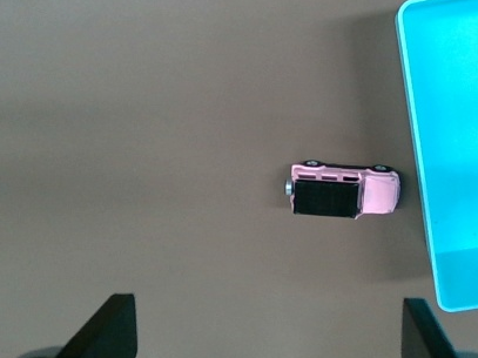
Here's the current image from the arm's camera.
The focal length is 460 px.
| gripper advance to level with the jeep at (341, 194) | 32.9 centimeters |
| fingertip-to-jeep at (341, 194) lateral offset | 5.5 centimeters to the right |
